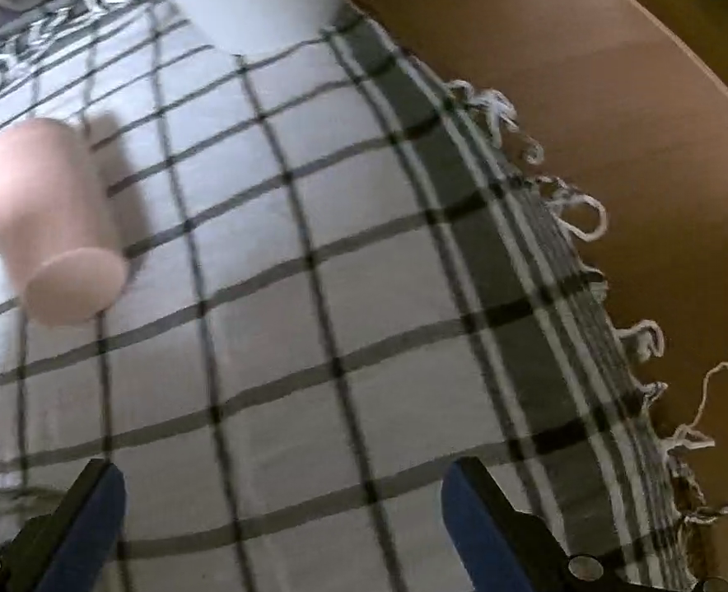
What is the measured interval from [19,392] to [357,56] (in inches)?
11.32

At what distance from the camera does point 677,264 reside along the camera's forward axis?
0.705 feet

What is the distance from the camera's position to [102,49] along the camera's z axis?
0.370 metres

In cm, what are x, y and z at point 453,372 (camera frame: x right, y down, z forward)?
(3.7, 3.1, 20.6)

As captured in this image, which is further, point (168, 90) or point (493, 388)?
point (168, 90)

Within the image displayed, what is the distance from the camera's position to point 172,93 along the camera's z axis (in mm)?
316

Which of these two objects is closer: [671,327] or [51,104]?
[671,327]

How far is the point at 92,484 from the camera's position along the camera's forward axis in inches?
3.47

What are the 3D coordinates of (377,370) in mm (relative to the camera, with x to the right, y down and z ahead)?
(6, 31, 211)

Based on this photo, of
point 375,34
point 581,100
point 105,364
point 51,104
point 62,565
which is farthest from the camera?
point 51,104

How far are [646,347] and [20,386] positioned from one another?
0.321 metres

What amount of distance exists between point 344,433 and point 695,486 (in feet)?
0.505

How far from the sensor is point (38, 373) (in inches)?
9.33

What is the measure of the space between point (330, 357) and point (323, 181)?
0.096 metres

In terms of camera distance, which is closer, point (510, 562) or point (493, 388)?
point (510, 562)

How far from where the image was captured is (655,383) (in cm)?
18.3

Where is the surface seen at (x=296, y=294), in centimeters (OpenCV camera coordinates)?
(-3.1, -0.1, 23.3)

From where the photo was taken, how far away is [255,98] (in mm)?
296

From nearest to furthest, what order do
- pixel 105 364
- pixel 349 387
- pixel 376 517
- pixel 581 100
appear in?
pixel 376 517, pixel 349 387, pixel 105 364, pixel 581 100

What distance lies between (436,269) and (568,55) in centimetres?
18.7

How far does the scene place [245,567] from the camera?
18.2cm

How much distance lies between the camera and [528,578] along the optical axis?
0.072 metres

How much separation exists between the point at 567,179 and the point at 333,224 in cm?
12.3
